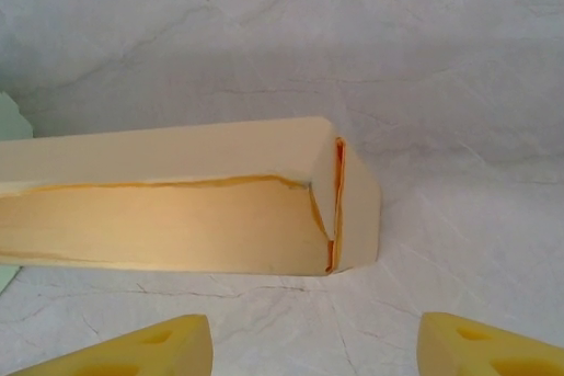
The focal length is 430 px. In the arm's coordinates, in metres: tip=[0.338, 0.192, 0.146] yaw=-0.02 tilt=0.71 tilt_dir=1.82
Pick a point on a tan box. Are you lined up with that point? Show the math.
Tan box: pixel (307, 220)
Where the gripper would land if lowered straight down: (371, 297)
Error right in the picture ≈ -0.007 m
Error up in the picture ≈ 0.027 m
Picture right, in the arm's axes = (cos(yaw), sin(yaw)) = (cos(-0.02), sin(-0.02)) = (1.000, -0.020)
Picture up, in the arm's axes = (-sin(yaw), cos(yaw)) = (0.020, 1.000)
Move = error right · picture right + error up · picture up = -0.007 · (1.000, -0.020) + 0.027 · (0.020, 1.000) = (-0.006, 0.027) m
Goal = tip + move = (0.338, 0.192) + (-0.006, 0.027) = (0.332, 0.219) m
Distance to move = √((-0.006)² + 0.027²) = 0.028 m
Lined up (within 0.02 m)? 0.028 ≥ 0.02, so no
